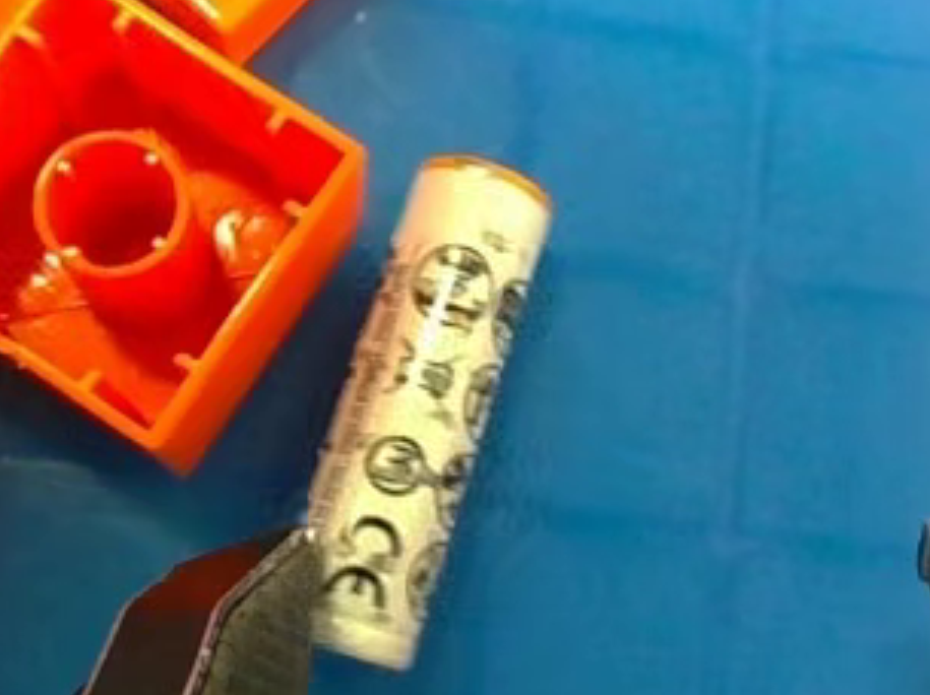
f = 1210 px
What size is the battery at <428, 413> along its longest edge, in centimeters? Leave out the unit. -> 4.9
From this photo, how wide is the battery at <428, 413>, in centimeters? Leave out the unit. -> 1.4
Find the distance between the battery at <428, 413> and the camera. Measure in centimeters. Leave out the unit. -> 11.3
